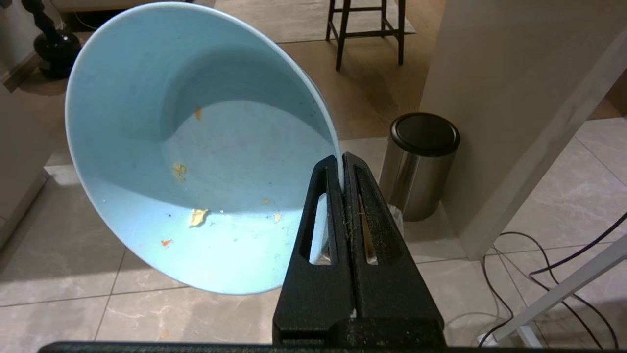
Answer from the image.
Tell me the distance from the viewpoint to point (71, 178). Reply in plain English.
From the lens, point (71, 178) is about 1.28 m away.
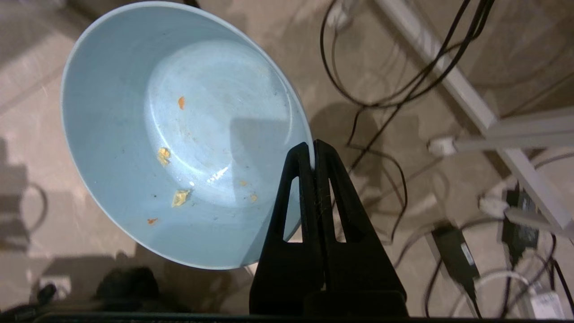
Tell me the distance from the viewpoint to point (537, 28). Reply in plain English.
From the lens, point (537, 28) is about 0.60 m away.
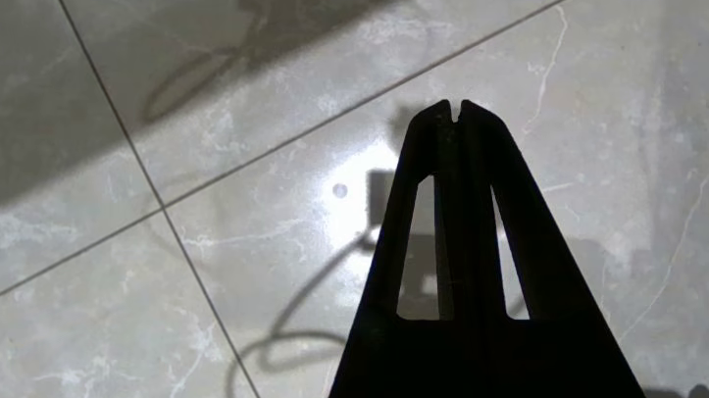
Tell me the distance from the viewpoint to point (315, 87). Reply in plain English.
From the lens, point (315, 87) is about 0.64 m away.
